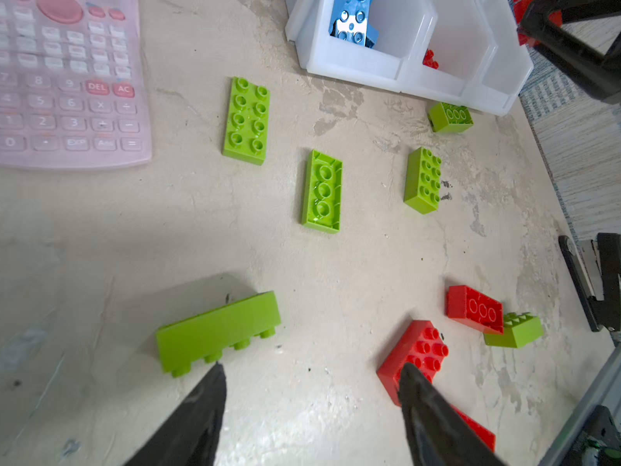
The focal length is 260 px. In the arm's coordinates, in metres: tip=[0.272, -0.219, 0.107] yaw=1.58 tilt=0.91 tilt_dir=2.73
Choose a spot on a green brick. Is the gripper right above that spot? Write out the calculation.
Green brick: pixel (193, 338)
Where the gripper would land: (242, 352)
Gap right in the picture ≈ -0.034 m
Gap up in the picture ≈ 0.010 m
Picture right, in the arm's axes = (cos(yaw), sin(yaw)) = (cos(1.58), sin(1.58)) = (-0.009, 1.000)
Picture up, in the arm's axes = (-sin(yaw), cos(yaw)) = (-1.000, -0.009)
Move = gap right × picture right + gap up × picture up = -0.034 × (-0.009, 1.000) + 0.010 × (-1.000, -0.009) = (-0.010, -0.034) m
New position = tip + move = (0.272, -0.219) + (-0.010, -0.034) = (0.262, -0.253) m
Length of the move = √((-0.010)² + (-0.034)²) = 0.035 m
Lined up (within 0.02 m)? 0.035 ≥ 0.02, so no
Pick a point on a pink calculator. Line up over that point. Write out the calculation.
Pink calculator: pixel (61, 104)
Where the gripper would land: (242, 352)
Gap right in the picture ≈ -0.118 m
Gap up in the picture ≈ 0.126 m
Picture right, in the arm's axes = (cos(yaw), sin(yaw)) = (cos(1.58), sin(1.58)) = (-0.009, 1.000)
Picture up, in the arm's axes = (-sin(yaw), cos(yaw)) = (-1.000, -0.009)
Move = gap right × picture right + gap up × picture up = -0.118 × (-0.009, 1.000) + 0.126 × (-1.000, -0.009) = (-0.125, -0.119) m
New position = tip + move = (0.272, -0.219) + (-0.125, -0.119) = (0.147, -0.338) m
Length of the move = √((-0.125)² + (-0.119)²) = 0.173 m
Lined up before the move (within 0.02 m)? 0.173 ≥ 0.02, so no
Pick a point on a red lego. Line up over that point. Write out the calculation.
Red lego: pixel (421, 348)
Where the gripper would land: (242, 352)
Gap right in the picture ≈ 0.144 m
Gap up in the picture ≈ -0.002 m
Picture right, in the arm's axes = (cos(yaw), sin(yaw)) = (cos(1.58), sin(1.58)) = (-0.009, 1.000)
Picture up, in the arm's axes = (-sin(yaw), cos(yaw)) = (-1.000, -0.009)
Move = gap right × picture right + gap up × picture up = 0.144 × (-0.009, 1.000) + (-0.002) × (-1.000, -0.009) = (0.001, 0.144) m
New position = tip + move = (0.272, -0.219) + (0.001, 0.144) = (0.273, -0.075) m
Length of the move = √(0.001² + 0.144²) = 0.144 m
Lined up before the move (within 0.02 m)? 0.144 ≥ 0.02, so no
